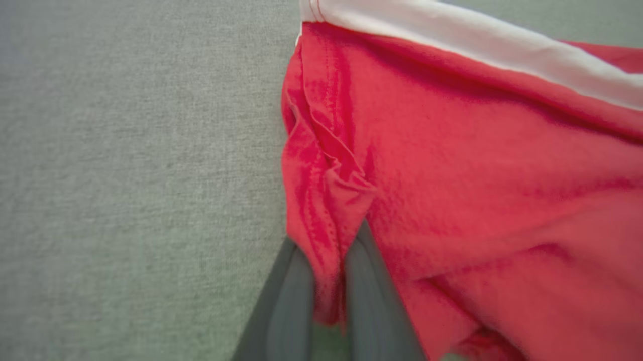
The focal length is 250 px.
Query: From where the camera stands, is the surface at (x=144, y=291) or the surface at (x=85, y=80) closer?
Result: I'd say the surface at (x=144, y=291).
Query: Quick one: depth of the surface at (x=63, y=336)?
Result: Close to 0.072 m.
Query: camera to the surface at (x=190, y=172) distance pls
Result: Close to 0.100 m.
